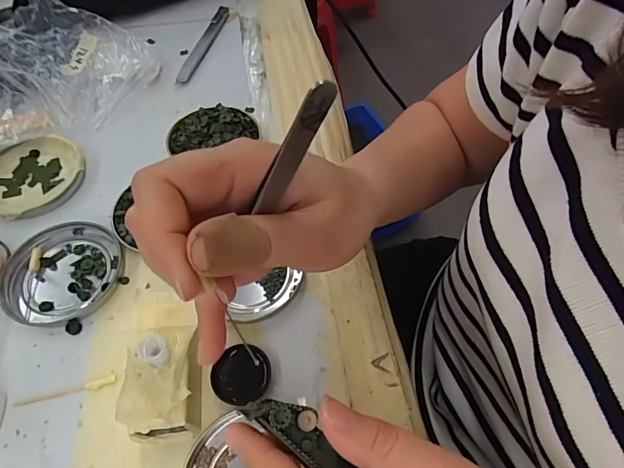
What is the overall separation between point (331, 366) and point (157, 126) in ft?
0.906

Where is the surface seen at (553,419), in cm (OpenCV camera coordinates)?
(11.3, 8.6, 18.9)

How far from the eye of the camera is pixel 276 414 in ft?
0.547

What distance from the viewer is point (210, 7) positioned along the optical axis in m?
0.495

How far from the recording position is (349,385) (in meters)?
0.258

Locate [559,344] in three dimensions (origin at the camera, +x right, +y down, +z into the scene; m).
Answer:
(0.115, 0.051, 0.188)

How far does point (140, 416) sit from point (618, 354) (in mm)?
226

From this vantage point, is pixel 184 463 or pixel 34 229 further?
pixel 34 229

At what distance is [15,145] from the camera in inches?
14.22

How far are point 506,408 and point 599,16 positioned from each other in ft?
0.801

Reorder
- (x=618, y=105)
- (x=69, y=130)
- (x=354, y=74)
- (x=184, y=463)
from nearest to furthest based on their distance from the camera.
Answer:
(x=618, y=105) → (x=184, y=463) → (x=69, y=130) → (x=354, y=74)

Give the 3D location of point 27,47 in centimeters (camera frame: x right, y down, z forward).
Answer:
(-26.7, -17.6, 40.3)

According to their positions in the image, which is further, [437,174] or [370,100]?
[370,100]

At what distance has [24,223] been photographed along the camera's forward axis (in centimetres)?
33.2

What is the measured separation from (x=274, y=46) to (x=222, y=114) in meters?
0.123

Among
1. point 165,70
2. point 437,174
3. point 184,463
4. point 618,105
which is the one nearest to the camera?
point 618,105

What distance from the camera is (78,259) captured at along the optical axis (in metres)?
0.309

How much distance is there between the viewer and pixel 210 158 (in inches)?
6.10

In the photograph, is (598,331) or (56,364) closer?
(598,331)

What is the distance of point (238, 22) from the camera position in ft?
1.556

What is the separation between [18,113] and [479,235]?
0.398 m

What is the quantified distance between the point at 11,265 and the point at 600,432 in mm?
365

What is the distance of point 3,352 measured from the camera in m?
0.276
